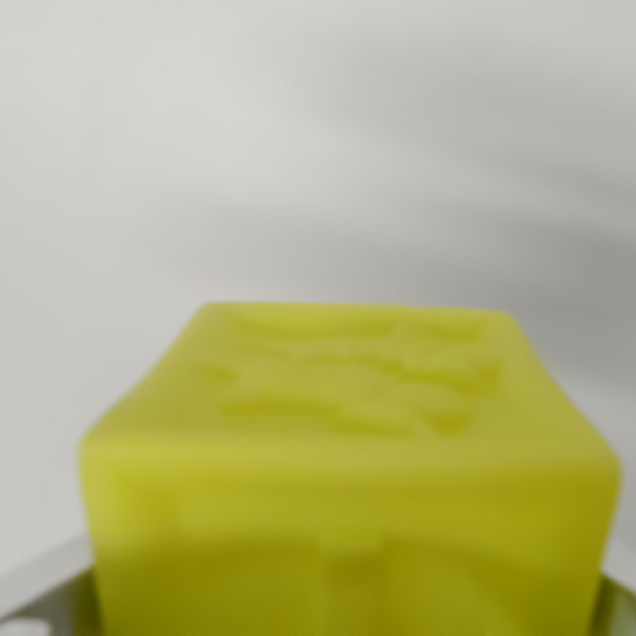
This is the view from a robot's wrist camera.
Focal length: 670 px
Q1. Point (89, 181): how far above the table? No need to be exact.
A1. 0 mm.

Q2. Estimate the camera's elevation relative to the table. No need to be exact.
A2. 338 mm.

